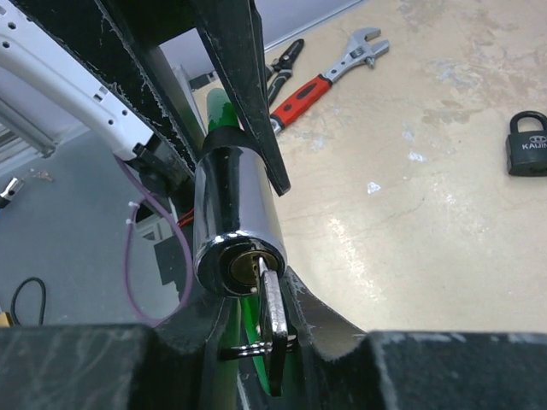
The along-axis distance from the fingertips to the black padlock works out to 24.8 centimeters.
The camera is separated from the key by 8.6 centimeters.
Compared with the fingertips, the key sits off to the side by 0.3 centimeters right.
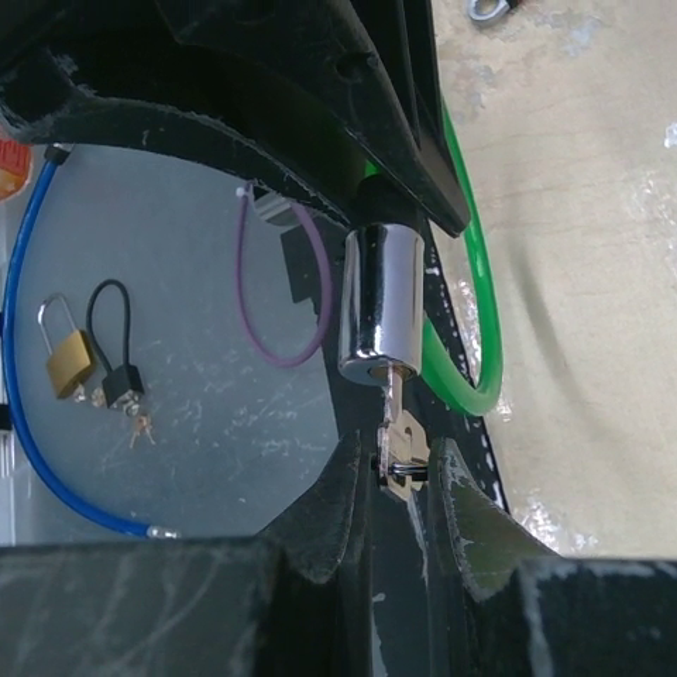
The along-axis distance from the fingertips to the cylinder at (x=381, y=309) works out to 3.1 centimeters.
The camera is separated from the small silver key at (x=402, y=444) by 13.1 centimeters.
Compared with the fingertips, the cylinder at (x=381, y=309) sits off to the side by 0.6 centimeters left.
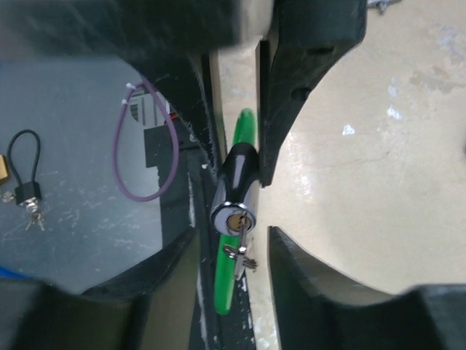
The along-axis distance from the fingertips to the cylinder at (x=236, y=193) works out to 1.2 centimeters.
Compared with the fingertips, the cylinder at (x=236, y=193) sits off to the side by 0.2 centimeters right.
